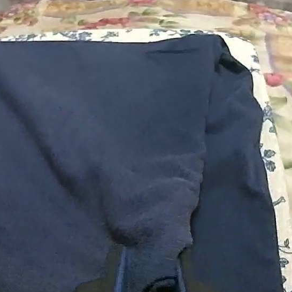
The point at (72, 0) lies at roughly 1.43m from the camera.
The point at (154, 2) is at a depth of 1.37m.
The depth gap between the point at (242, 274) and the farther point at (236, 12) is 1.09m.
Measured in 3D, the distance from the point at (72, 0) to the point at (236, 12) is 0.75m.
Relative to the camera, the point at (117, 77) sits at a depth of 0.28m.
